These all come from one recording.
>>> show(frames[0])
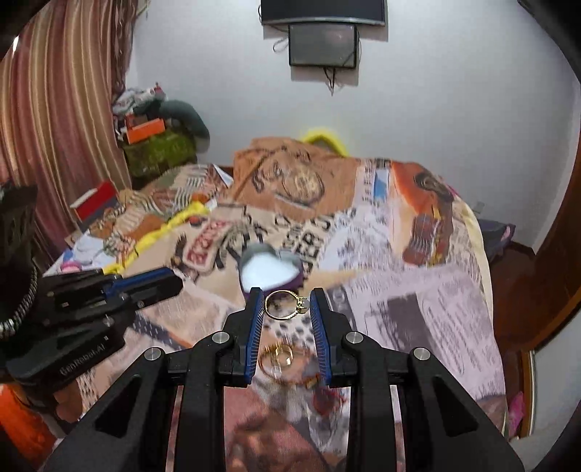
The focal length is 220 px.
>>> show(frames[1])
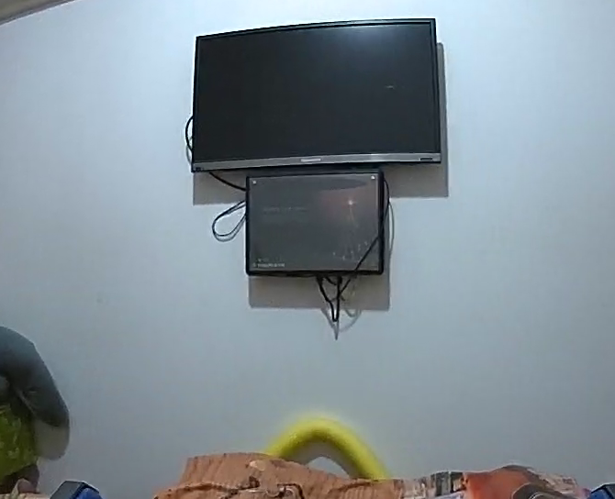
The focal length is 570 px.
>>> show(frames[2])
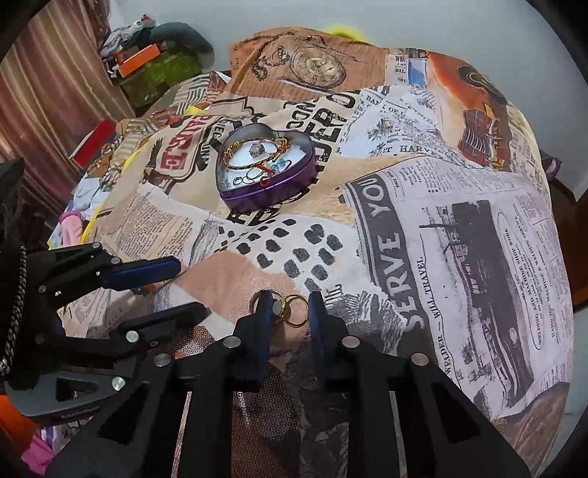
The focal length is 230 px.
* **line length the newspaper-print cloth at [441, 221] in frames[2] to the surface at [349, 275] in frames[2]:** 3.4 inches
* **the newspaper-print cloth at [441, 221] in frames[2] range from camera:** 5.5 inches
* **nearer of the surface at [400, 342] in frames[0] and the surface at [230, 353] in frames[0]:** the surface at [230, 353] in frames[0]
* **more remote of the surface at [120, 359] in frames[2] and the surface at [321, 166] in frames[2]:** the surface at [321, 166] in frames[2]
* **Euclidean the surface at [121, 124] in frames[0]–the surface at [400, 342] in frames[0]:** 79.1 inches
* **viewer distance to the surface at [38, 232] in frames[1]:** 72.9 inches
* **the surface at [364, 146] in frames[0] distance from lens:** 49.8 inches
